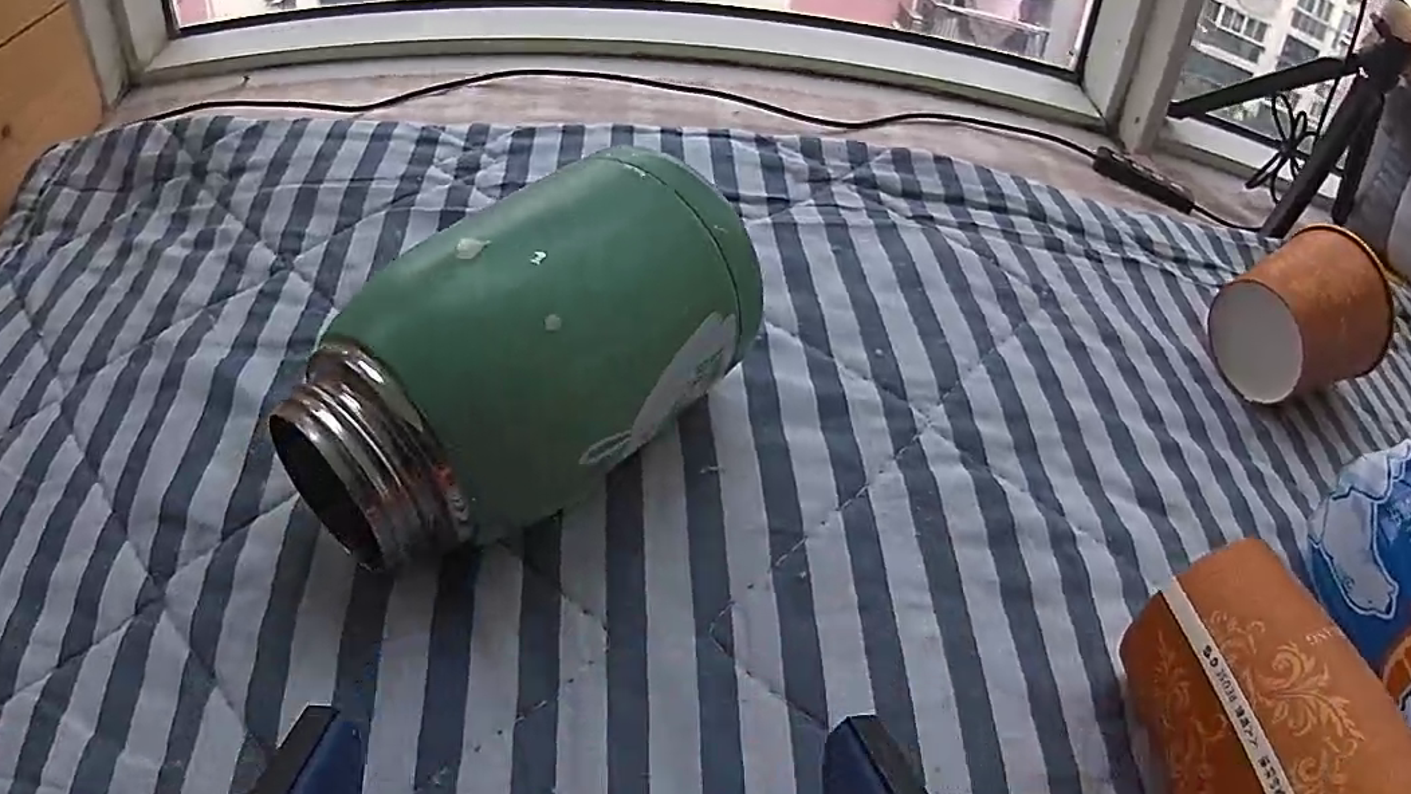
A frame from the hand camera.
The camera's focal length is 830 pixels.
Operator: Listing them right to left as the camera sees them, which should I name first, the green flask at (547, 331) or the brown paper cup at (1256, 767)?
Robot: The brown paper cup.
Operator: If the arm reached for the image centre instead of the brown paper cup at (1256, 767), which way would it need to shift to reach the brown paper cup at (1256, 767), left or right?
Robot: Right.
Operator: If a level laser beam moves downward across the image from its top, which of the green flask at (547, 331) or the brown paper cup at (1256, 767) does it cross first?
Robot: The green flask.
